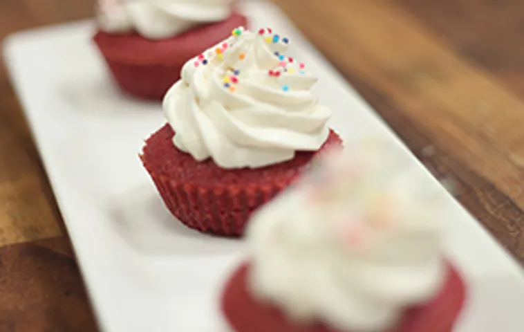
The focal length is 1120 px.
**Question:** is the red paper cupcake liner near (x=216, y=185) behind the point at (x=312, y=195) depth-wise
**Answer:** Yep

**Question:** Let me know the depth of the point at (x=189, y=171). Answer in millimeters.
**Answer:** 358

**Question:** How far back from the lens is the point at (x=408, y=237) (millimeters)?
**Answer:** 280

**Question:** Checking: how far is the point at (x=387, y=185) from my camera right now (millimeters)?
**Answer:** 288

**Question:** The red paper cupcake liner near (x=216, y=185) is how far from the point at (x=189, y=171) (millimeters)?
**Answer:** 12

